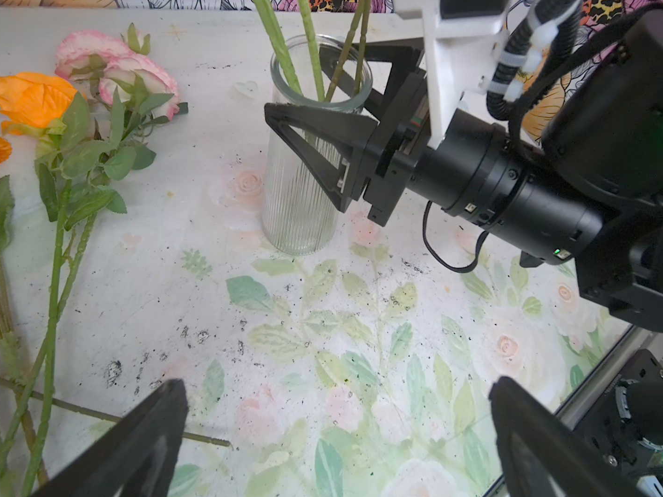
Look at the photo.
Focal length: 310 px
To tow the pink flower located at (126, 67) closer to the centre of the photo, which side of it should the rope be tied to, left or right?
right

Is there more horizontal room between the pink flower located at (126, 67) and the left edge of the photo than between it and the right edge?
no

